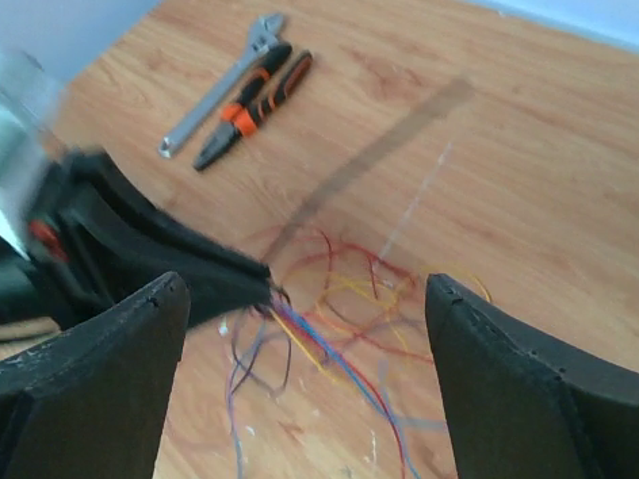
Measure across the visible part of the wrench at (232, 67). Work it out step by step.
Real size ~ 24.4 cm
Edges: (158, 148), (282, 14)
Size in pixels = sqrt((282 - 158)**2 + (148 - 14)**2) = 183 px
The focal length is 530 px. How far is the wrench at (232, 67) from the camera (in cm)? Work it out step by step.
Distance = focal length * real size / size in pixels = 530 * 24.4 / 183 = 70.7 cm
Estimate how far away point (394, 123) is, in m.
0.57
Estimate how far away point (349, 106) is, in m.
0.60
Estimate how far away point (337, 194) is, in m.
0.54
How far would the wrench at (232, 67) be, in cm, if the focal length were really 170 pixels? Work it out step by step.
Distance = focal length * real size / size in pixels = 170 * 24.4 / 183 = 22.7 cm
